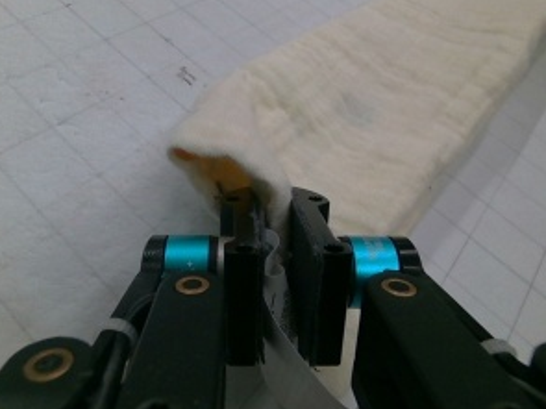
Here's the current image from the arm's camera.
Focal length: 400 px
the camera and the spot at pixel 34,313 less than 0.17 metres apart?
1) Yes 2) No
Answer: 1)
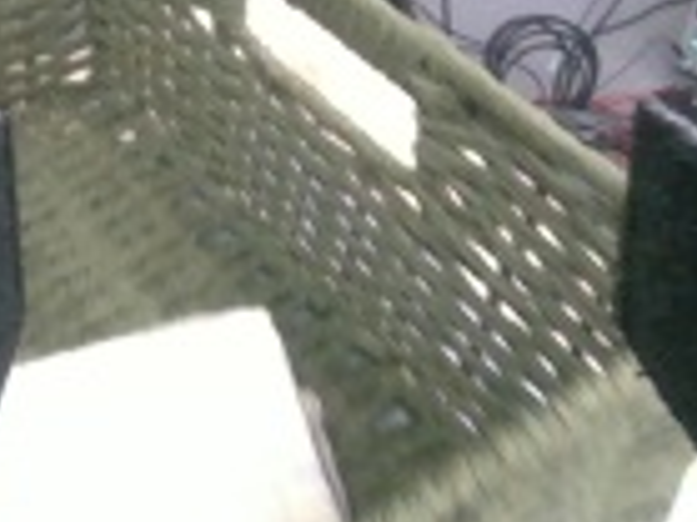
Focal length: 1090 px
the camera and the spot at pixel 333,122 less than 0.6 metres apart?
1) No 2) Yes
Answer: 2)
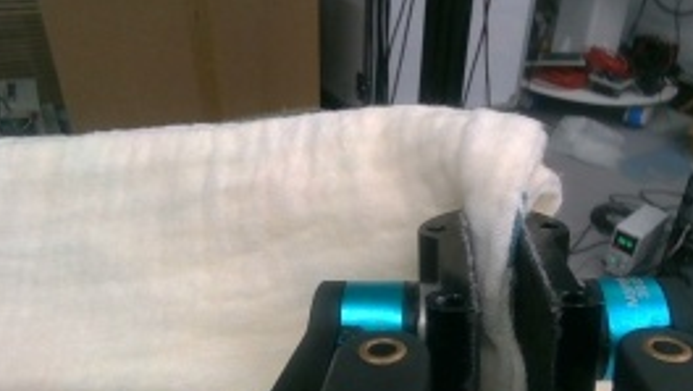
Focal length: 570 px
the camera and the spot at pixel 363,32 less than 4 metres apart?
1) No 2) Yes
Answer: 2)
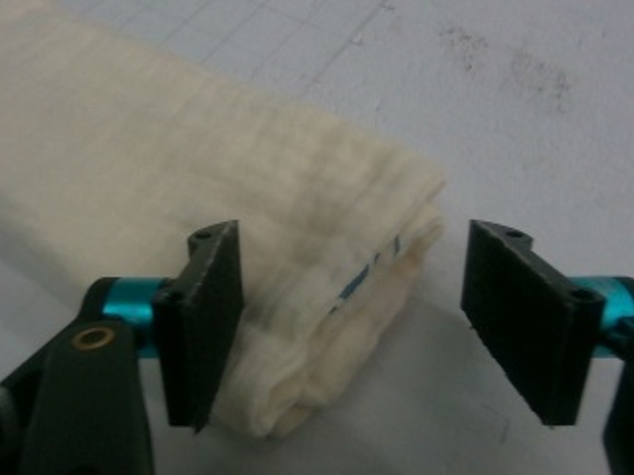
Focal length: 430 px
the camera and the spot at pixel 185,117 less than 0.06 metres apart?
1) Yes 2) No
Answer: 2)
